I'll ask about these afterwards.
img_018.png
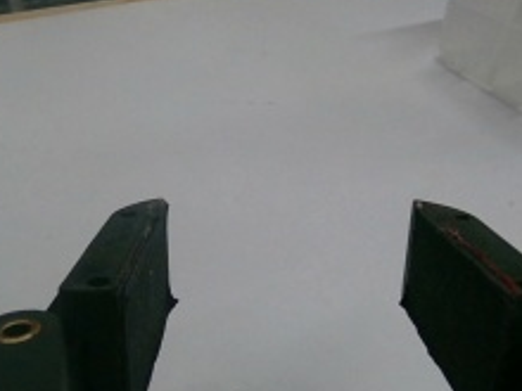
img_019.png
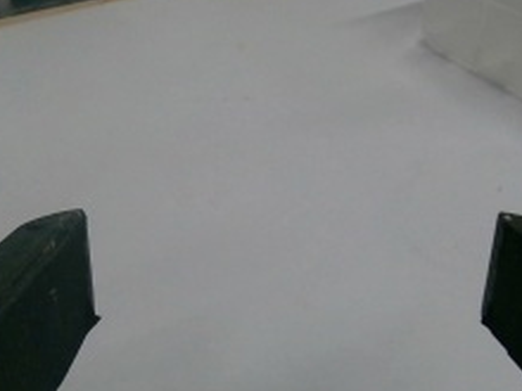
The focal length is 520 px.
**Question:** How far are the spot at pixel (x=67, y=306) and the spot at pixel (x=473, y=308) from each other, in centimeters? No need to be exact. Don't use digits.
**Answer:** Twenty centimetres

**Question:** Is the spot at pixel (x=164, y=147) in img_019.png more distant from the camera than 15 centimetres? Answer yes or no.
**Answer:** Yes

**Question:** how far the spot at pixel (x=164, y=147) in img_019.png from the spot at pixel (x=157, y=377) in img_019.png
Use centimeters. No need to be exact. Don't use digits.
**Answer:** Fifteen centimetres

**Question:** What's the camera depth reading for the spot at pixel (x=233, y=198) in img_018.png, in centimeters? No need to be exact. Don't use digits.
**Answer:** Thirty-one centimetres

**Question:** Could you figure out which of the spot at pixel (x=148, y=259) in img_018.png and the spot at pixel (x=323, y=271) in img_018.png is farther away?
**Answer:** The spot at pixel (x=323, y=271) in img_018.png

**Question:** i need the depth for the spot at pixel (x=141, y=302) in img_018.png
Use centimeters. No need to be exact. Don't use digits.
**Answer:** Eight centimetres

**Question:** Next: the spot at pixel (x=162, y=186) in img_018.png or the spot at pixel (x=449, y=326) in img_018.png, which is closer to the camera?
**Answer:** The spot at pixel (x=449, y=326) in img_018.png

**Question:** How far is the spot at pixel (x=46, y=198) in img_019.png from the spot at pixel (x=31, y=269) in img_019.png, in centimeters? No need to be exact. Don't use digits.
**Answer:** Twenty-three centimetres

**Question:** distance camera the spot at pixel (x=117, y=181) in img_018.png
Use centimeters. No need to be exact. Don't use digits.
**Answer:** Thirty-one centimetres

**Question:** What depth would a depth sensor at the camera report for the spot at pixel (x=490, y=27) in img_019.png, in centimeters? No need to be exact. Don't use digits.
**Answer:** Thirty-seven centimetres

